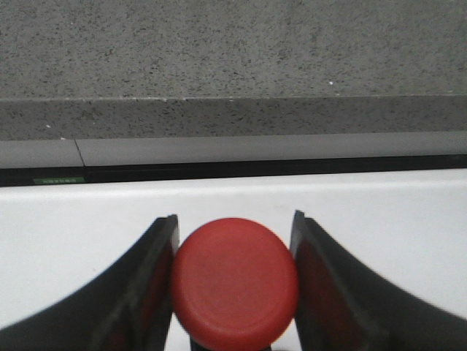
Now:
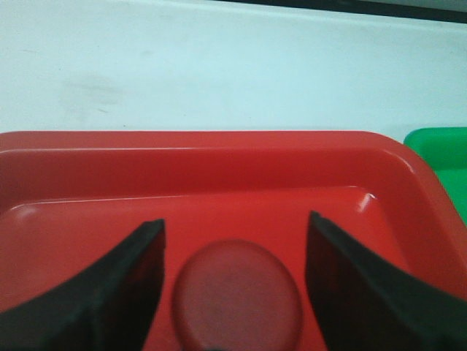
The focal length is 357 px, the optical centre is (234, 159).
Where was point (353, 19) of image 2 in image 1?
out of view
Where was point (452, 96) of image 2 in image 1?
out of view
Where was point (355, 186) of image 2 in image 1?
out of view
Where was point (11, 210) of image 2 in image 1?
out of view
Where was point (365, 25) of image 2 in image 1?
out of view
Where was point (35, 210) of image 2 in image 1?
out of view
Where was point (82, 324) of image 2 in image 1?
on the gripper
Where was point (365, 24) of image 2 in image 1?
out of view
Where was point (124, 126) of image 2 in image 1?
out of view
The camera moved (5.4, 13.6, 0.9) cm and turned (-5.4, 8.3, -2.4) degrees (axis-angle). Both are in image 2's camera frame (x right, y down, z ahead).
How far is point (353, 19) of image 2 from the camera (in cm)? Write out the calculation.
Same point in image 1: out of view, so can't triangulate
Depth by eye ≈ 37.6 cm
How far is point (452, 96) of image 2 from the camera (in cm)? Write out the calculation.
Same point in image 1: out of view, so can't triangulate
Depth by eye ≈ 32.6 cm
